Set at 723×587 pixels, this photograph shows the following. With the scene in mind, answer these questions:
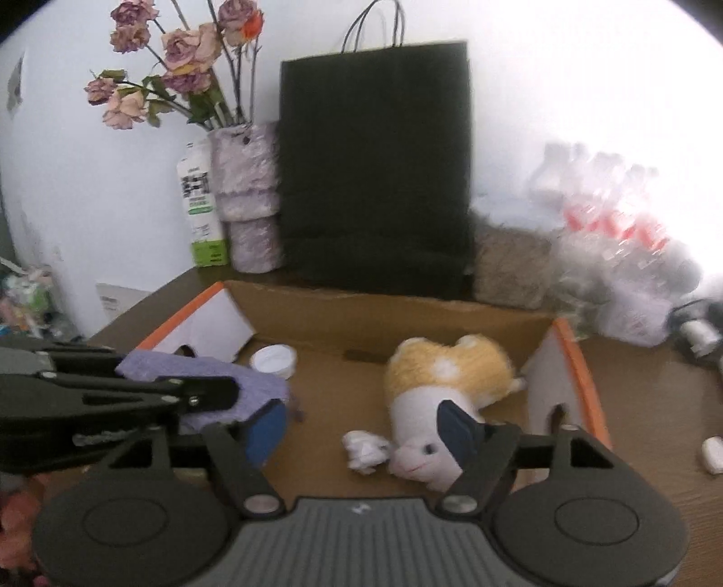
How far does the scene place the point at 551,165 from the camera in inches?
14.98

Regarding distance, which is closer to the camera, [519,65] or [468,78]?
[468,78]

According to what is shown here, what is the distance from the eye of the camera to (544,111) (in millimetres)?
348

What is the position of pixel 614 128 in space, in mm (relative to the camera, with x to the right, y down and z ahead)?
(358, -281, 313)

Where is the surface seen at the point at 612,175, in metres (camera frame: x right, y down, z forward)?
(0.344, -0.208, 0.333)

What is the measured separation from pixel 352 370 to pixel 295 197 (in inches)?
10.29

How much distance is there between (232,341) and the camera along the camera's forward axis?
1.073 feet

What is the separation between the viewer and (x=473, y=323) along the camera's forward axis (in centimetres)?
27.8

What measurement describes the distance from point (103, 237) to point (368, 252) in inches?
37.80

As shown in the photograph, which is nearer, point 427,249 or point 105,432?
point 105,432

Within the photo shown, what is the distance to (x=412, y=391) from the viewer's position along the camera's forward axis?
0.221m

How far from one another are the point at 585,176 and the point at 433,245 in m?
0.245

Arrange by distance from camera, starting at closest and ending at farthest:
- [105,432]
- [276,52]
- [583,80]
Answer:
[105,432]
[583,80]
[276,52]

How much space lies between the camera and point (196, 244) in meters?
0.549

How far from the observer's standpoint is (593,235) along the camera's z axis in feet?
1.175

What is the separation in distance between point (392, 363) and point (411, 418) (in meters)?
0.056

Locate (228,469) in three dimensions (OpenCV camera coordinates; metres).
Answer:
(-0.030, 0.032, 0.066)

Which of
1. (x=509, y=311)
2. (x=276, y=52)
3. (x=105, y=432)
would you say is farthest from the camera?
(x=276, y=52)

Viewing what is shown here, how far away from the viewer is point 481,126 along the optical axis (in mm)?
396

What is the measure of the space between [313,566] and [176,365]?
0.156 meters

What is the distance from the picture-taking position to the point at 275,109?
1.514ft

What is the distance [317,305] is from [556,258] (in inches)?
11.59

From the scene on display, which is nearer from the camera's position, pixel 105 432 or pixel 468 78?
pixel 105 432
